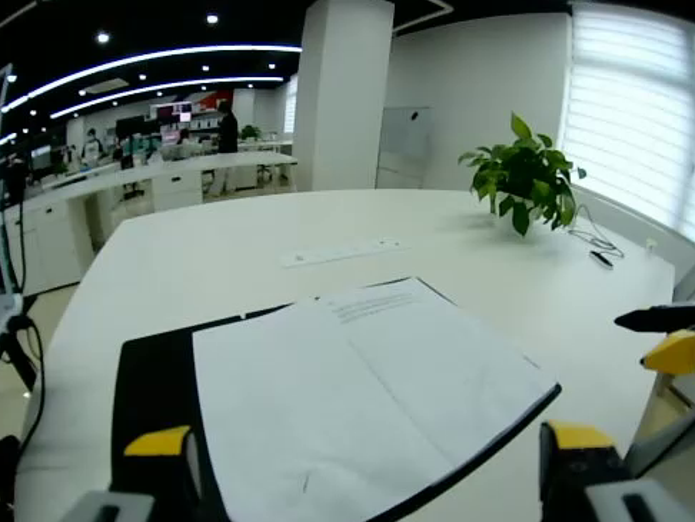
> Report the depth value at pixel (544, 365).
Maybe 32.1 cm.
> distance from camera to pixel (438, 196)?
Close to 126.2 cm.
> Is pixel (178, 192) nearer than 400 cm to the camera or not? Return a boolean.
true
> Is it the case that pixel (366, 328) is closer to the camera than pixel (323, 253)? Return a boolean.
true
